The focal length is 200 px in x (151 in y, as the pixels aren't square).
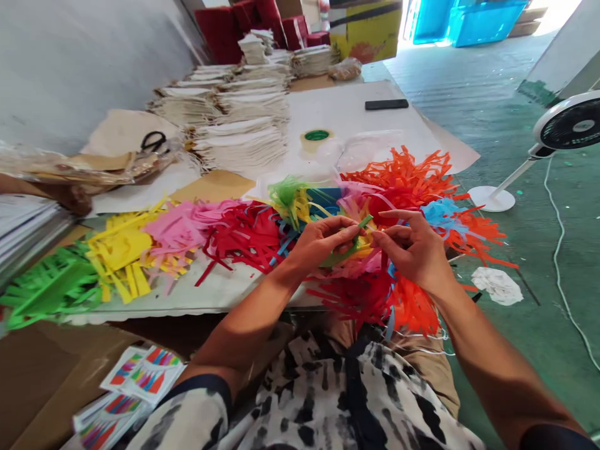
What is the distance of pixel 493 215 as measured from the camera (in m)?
1.228

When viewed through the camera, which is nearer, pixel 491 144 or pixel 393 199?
pixel 393 199

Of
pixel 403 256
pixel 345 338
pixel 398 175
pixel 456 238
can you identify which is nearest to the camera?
pixel 403 256

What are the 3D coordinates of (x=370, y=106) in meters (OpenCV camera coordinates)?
(0.280, -0.620, 0.743)

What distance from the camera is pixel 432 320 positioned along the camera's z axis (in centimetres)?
27.6

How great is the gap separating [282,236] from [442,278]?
30.0cm

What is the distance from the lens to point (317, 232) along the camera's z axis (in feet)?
0.939

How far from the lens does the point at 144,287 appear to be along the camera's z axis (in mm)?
467

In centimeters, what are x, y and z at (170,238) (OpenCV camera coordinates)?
(-28.2, 3.9, 49.1)

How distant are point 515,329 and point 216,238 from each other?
1.493 meters

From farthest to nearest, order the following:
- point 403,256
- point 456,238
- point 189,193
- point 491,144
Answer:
1. point 491,144
2. point 189,193
3. point 456,238
4. point 403,256

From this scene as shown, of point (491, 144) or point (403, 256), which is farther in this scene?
point (491, 144)

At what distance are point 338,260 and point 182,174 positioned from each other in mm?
684

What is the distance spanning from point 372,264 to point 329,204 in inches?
7.44

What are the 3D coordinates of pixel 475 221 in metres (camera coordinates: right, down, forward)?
(0.362, -0.009, 0.353)

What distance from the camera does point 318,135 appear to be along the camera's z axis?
0.640m

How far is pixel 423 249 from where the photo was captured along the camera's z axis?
22.0 centimetres

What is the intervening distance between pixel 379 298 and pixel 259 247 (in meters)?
0.262

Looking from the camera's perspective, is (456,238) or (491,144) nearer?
(456,238)

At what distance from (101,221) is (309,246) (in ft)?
2.241

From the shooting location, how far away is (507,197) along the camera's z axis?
1.187 metres

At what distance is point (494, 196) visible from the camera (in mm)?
1216

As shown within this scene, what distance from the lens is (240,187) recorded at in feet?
1.896
